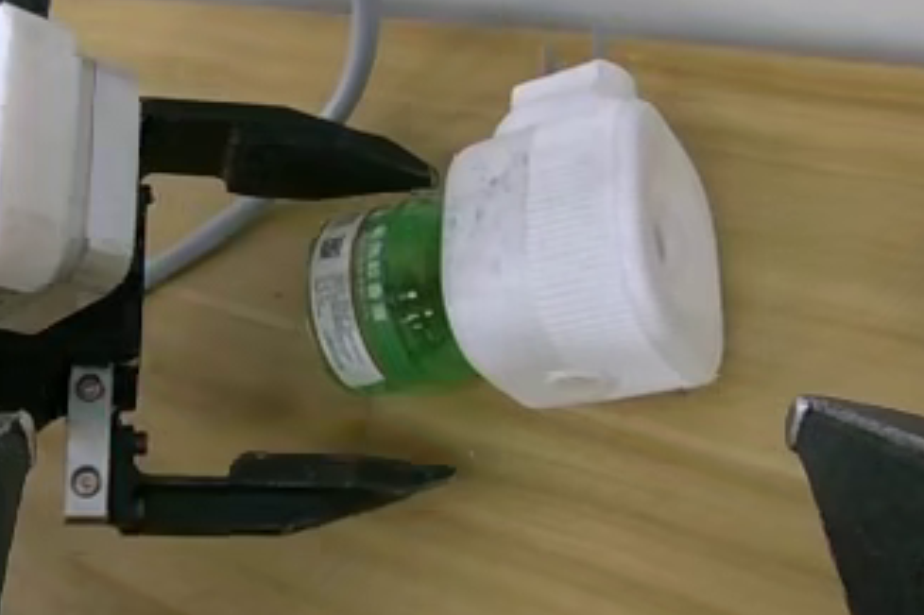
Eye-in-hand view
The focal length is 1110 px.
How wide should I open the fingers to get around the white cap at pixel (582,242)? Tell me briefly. Somewhere near 2.4 inches.
